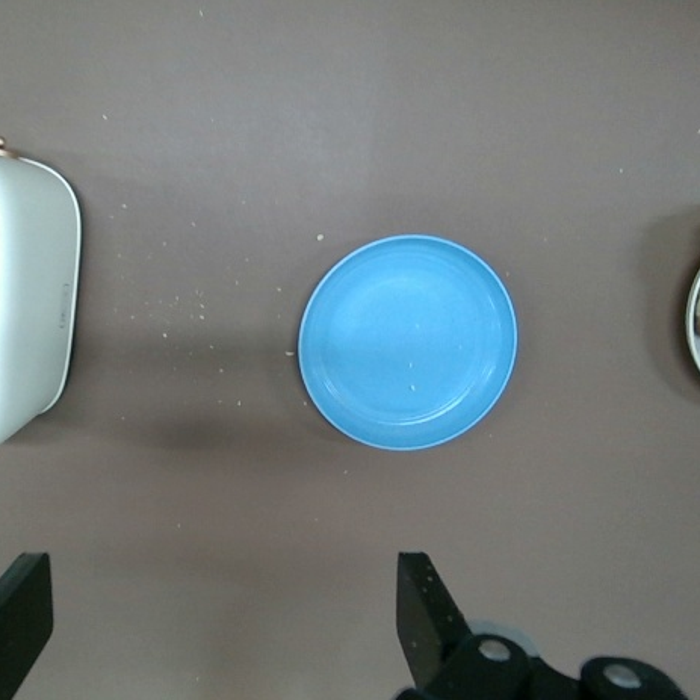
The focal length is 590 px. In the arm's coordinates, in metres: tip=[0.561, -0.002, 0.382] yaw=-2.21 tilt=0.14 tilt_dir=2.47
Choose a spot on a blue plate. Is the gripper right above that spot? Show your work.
Blue plate: pixel (407, 333)
Where the gripper would land: (253, 316)
Error right in the picture ≈ 0.143 m
Error up in the picture ≈ -0.017 m
Picture right, in the arm's axes = (cos(yaw), sin(yaw)) = (cos(-2.21), sin(-2.21)) = (-0.597, -0.803)
Picture up, in the arm's axes = (-sin(yaw), cos(yaw)) = (0.803, -0.597)
Move = error right * picture right + error up * picture up = 0.143 * (-0.597, -0.803) + (-0.017) * (0.803, -0.597) = (-0.099, -0.105) m
Goal = tip + move = (0.561, -0.002) + (-0.099, -0.105) = (0.462, -0.107) m
Length of the move = sqrt((-0.099)^2 + (-0.105)^2) = 0.144 m
Lined up (within 0.02 m)? 0.144 >= 0.02, so no
